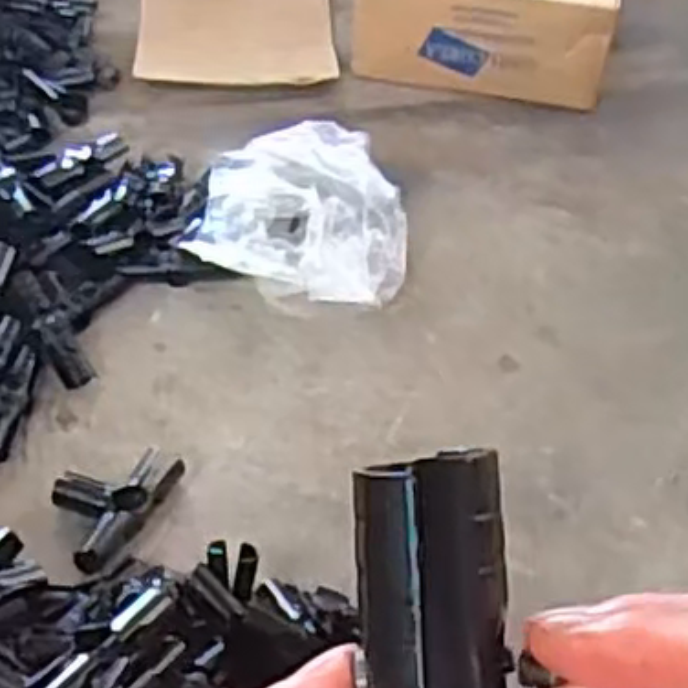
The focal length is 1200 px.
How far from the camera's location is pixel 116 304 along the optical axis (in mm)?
1217

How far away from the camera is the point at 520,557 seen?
106.1 cm

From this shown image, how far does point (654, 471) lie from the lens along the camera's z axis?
1131 millimetres

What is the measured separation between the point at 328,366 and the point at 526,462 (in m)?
0.228

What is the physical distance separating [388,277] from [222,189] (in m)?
0.203

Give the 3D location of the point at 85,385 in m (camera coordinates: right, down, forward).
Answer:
(-0.248, 0.039, 1.136)

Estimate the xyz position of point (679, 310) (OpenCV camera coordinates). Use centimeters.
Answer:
(35.9, -3.5, 130.5)

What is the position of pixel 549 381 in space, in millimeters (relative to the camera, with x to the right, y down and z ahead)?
(205, 38, 1206)

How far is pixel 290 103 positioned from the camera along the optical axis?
158.6 cm

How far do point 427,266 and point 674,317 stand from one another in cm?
27.5

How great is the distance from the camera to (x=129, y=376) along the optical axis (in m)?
1.160

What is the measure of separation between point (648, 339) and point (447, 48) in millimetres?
542

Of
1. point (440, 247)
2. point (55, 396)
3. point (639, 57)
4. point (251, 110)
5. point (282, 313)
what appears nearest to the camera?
point (55, 396)

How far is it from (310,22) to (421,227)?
46.8 cm

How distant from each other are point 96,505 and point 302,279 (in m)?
0.368

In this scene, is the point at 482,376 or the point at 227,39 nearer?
the point at 482,376

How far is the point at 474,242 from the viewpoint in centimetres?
140.9

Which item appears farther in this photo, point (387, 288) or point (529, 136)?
point (529, 136)

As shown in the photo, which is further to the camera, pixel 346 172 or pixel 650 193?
pixel 650 193

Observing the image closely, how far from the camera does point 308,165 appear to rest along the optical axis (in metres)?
1.329

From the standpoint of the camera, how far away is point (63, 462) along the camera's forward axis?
105.5 cm

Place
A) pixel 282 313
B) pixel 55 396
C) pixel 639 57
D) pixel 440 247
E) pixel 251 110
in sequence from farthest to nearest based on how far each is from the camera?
pixel 639 57
pixel 251 110
pixel 440 247
pixel 282 313
pixel 55 396

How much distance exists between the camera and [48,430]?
1082 millimetres
